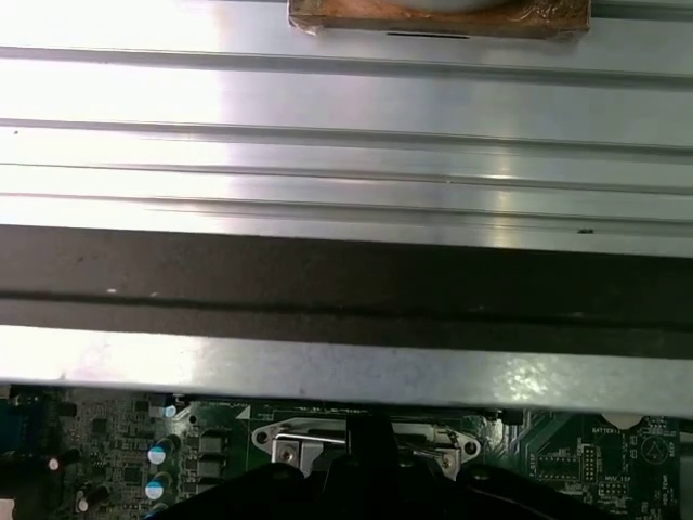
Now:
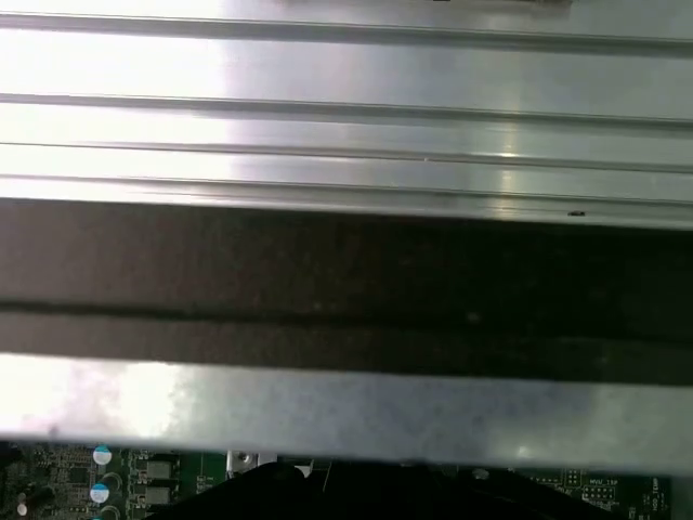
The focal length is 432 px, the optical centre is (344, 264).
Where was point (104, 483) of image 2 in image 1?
[158, 481]
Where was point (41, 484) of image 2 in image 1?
[97, 483]
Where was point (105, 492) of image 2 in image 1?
[159, 489]
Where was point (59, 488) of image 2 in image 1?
[113, 486]
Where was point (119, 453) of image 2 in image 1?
[170, 452]
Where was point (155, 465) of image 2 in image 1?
[205, 464]
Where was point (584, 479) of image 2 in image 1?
[600, 476]
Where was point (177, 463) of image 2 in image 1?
[224, 463]
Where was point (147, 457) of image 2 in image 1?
[196, 457]
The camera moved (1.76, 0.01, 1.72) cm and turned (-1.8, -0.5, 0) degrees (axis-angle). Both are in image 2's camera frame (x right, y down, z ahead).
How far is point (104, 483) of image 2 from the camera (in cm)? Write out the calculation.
Same point in image 1: (158, 481)
Lens distortion: small
With the camera's turn undone = (158, 481) rotated by (1.8, 0.5, 0) degrees = (165, 464)
Shift in x = 165 - 104 = 61 px
Pixels from centre = 165 - 344 = -179 px
Depth = (focal length · move right - pixels from centre · move ahead) / shift = (432 · 1.76 - (-179) · 1.72) / 61 = (760.32 - (-307.88)) / 61 = 1068.2 / 61 = 17.5 cm
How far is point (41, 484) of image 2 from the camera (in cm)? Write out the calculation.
Same point in image 1: (97, 483)
Lens distortion: small
With the camera's turn undone = (97, 483) rotated by (1.8, 0.5, 0) degrees = (106, 465)
Shift in x = 106 - 41 = 65 px
Pixels from centre = 106 - 344 = -238 px
Depth = (focal length · move right - pixels from centre · move ahead) / shift = (432 · 1.76 - (-238) · 1.72) / 65 = (760.32 - (-409.36)) / 65 = 1169.68 / 65 = 18.0 cm
